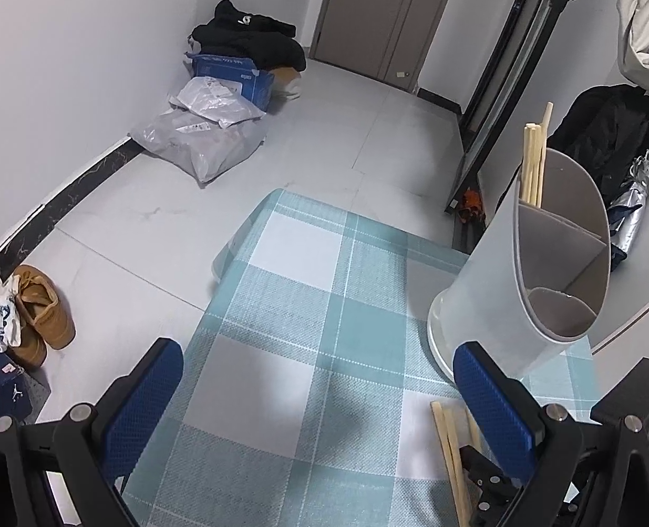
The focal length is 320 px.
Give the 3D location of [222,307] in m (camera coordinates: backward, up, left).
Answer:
(-0.240, -0.034, 0.078)

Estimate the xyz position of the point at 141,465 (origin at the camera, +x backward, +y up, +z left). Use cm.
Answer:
(-14.7, -12.6, 11.1)

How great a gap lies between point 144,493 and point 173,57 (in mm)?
1249

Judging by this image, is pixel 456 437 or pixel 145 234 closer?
pixel 456 437

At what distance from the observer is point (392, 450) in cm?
20.0

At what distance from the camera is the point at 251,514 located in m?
0.150

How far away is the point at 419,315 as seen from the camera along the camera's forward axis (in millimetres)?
289

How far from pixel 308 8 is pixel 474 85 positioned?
1.373 m

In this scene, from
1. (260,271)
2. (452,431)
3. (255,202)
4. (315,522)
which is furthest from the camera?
(255,202)

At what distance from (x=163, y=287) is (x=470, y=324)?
684 mm

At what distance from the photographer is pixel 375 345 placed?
25.6 centimetres

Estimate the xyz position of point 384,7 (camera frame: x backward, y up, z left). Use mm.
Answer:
(-1768, 1832, -452)

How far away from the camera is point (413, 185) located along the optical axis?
4.147 feet

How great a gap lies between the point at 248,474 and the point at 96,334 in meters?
0.603

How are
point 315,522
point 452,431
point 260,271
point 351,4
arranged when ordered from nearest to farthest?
point 315,522
point 452,431
point 260,271
point 351,4

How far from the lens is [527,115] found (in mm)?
897

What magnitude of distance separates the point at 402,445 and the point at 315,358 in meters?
0.094

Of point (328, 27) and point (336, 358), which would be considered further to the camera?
point (328, 27)

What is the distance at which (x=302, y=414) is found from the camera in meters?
0.204

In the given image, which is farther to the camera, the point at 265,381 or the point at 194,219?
the point at 194,219

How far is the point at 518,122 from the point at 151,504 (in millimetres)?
1338

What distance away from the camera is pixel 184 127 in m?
0.933

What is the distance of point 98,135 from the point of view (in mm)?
757
